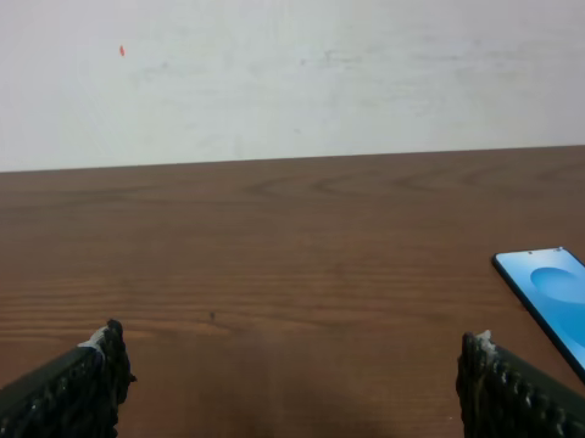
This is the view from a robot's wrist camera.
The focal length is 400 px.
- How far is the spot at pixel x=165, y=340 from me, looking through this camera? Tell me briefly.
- Estimated at 31.5cm.
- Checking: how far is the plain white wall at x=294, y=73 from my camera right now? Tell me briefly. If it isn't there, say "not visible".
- 55.1cm, roughly.
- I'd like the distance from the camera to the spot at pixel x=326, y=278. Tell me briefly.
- Approximately 37.2cm.
